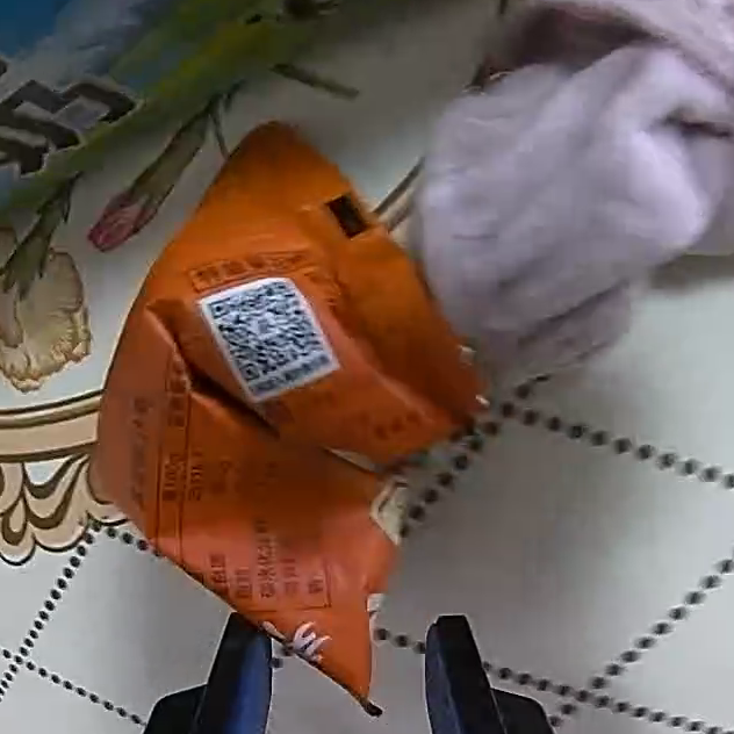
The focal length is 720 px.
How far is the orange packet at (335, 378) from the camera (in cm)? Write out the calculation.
Real span: about 5.3 cm
Edge pixels: (193, 575), (415, 269)
Span in pixels = sqrt((415 - 193)^2 + (575 - 269)^2) = 378 px
Depth = focal length * real span / span in pixels = 720 * 5.3 / 378 = 10.1 cm
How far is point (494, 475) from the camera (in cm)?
13.5
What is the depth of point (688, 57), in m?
0.076
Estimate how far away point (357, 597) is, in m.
0.104
